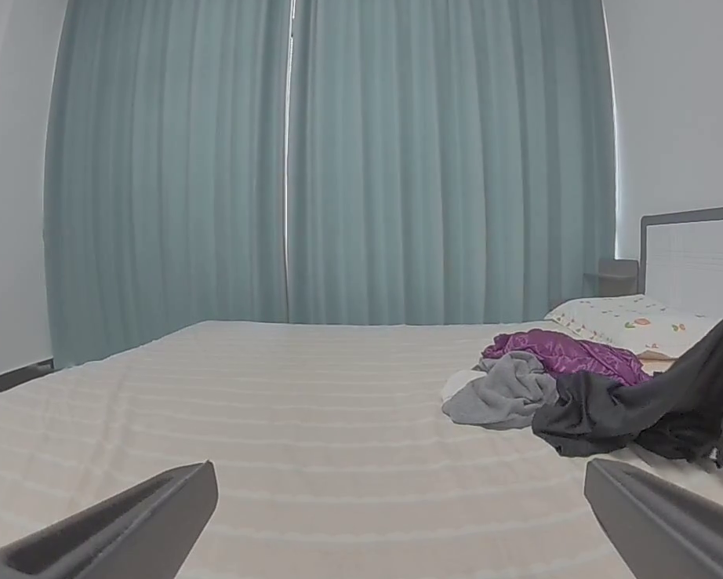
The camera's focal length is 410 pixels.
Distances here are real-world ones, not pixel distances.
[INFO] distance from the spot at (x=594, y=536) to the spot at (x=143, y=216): 2.4m
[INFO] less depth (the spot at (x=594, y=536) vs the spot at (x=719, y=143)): the spot at (x=594, y=536)
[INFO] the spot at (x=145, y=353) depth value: 1.2m
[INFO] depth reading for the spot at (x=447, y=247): 1.9m
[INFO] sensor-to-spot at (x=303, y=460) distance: 0.6m
